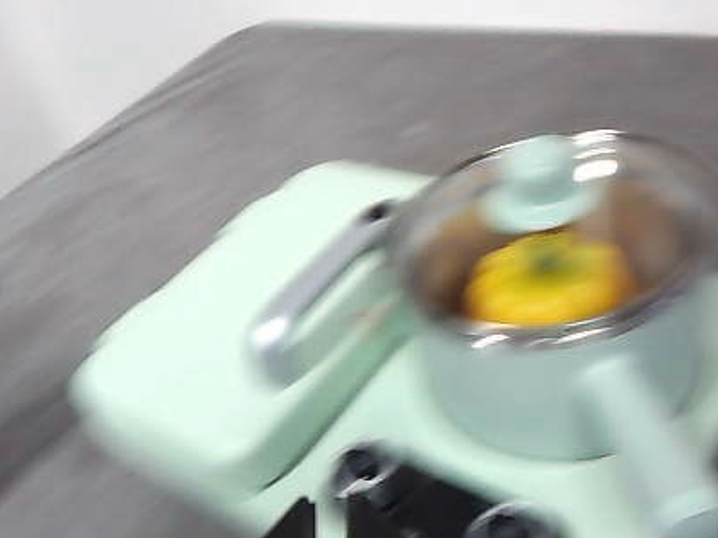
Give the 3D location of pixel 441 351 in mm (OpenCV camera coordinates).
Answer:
(40, 40, 389)

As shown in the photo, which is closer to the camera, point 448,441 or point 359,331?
point 448,441

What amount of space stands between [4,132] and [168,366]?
1277 mm

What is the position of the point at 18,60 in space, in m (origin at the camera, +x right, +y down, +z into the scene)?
(-0.651, -0.398, 1.569)

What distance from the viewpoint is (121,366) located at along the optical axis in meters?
0.500

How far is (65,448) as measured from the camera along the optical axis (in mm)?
584

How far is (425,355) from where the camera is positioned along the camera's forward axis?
0.408 m

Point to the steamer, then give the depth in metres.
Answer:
[556, 371], 0.363 metres

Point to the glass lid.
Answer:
(542, 188)

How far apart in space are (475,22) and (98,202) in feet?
1.557

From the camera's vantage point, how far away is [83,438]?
58.8cm

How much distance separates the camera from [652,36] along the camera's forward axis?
0.830 metres

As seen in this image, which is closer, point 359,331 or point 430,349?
point 430,349

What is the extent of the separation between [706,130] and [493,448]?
1.317 ft

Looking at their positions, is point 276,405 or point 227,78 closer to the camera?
point 276,405

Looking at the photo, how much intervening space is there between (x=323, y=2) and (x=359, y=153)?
1.217 ft

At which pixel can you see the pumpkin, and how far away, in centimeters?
(551, 276), 43.7 centimeters

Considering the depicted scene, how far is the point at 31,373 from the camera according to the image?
0.666 meters

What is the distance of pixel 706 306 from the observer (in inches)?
15.31

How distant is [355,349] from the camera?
18.53 inches
